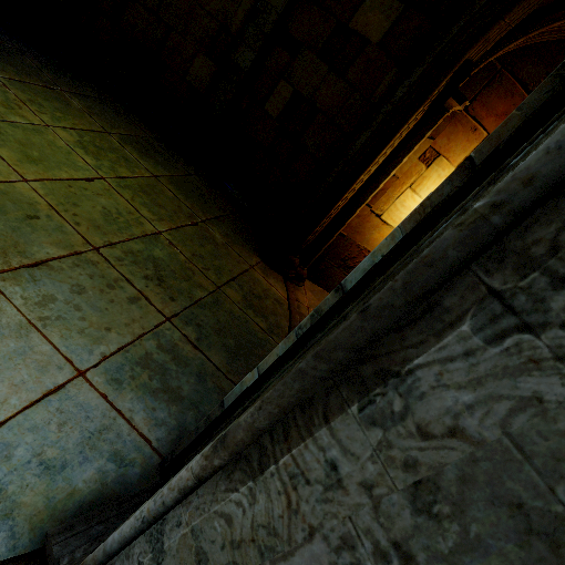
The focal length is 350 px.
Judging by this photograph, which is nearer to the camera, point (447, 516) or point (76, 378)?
point (447, 516)

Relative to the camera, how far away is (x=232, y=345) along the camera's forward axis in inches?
160

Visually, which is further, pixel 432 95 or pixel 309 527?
pixel 432 95

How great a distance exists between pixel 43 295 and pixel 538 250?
344 cm

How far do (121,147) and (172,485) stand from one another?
237 inches

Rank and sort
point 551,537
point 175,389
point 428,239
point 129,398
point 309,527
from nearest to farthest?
point 551,537, point 309,527, point 428,239, point 129,398, point 175,389

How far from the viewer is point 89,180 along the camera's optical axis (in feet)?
15.0

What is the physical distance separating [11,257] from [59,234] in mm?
624

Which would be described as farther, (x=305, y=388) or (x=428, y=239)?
(x=428, y=239)

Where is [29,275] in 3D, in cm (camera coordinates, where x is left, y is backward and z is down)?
(224, -300, -6)

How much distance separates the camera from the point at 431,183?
599 cm

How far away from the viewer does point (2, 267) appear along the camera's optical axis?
9.48 ft

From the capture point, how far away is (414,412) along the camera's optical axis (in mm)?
653

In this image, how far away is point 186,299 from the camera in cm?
412

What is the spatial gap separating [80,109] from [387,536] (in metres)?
7.18

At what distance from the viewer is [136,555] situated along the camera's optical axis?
1.20m

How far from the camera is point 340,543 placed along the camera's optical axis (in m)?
0.72

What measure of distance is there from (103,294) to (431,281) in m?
3.42

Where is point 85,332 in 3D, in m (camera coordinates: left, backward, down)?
(1.71, -2.96, 0.44)

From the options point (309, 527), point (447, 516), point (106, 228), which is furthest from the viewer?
point (106, 228)

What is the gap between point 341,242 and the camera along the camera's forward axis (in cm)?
652

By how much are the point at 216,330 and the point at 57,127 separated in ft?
12.6

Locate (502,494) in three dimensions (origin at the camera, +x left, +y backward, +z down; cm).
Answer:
(-33, -56, 32)
